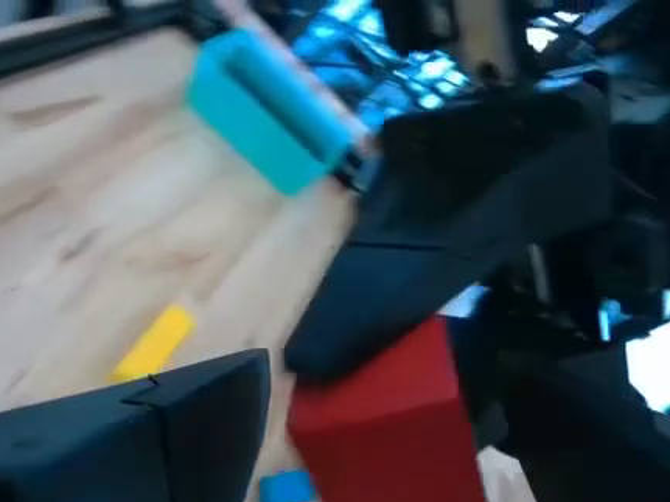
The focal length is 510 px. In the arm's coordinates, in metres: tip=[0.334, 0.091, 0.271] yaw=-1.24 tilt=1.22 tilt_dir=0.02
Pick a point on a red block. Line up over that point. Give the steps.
Red block: pixel (381, 429)
Spot straight below the gripper: (385, 372)
Error right in the picture ≈ -0.011 m
Error up in the picture ≈ -0.020 m
Picture right, in the arm's axes = (cos(yaw), sin(yaw)) = (cos(-1.24), sin(-1.24)) = (0.325, -0.946)
Picture up, in the arm's axes = (-sin(yaw), cos(yaw)) = (0.946, 0.325)
Move = error right * picture right + error up * picture up = -0.011 * (0.325, -0.946) + (-0.020) * (0.946, 0.325) = (-0.022, 0.004) m
Target = tip + move = (0.334, 0.091) + (-0.022, 0.004) = (0.312, 0.095) m
Length of the move = sqrt((-0.022)^2 + 0.004^2) = 0.022 m
Lined up already (within 0.02 m)? 0.022 >= 0.02, so no
